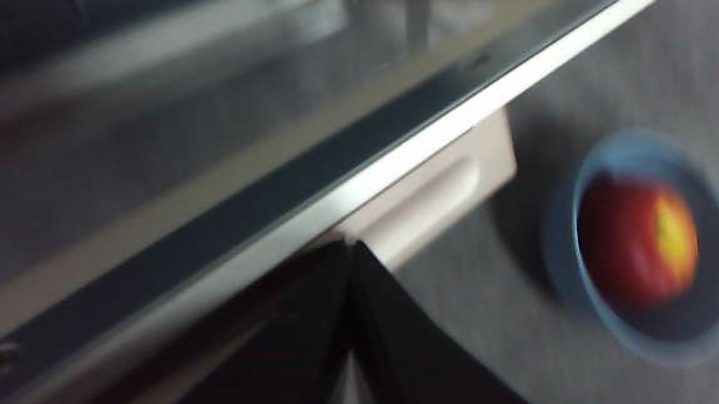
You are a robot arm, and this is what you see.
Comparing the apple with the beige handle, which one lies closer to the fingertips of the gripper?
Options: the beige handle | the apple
the beige handle
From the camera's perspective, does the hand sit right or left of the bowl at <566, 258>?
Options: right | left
left
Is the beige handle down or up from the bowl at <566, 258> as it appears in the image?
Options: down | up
up
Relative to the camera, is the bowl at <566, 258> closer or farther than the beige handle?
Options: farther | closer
farther
